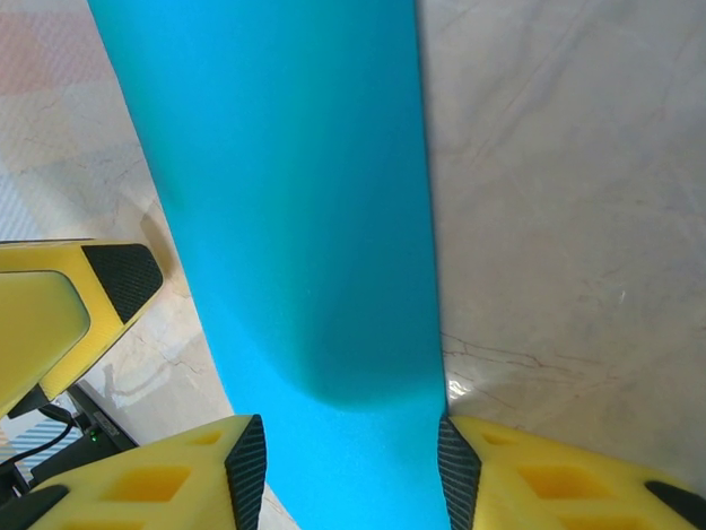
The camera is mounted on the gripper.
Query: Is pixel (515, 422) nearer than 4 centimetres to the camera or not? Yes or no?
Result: No
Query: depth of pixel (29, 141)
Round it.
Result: About 20 centimetres from the camera.
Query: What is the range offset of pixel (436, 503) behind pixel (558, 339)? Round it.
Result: 4 centimetres.
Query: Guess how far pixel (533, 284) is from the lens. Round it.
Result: Its depth is about 7 centimetres.
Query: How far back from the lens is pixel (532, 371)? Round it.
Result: About 7 centimetres.
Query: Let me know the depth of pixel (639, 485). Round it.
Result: Depth: 6 centimetres.
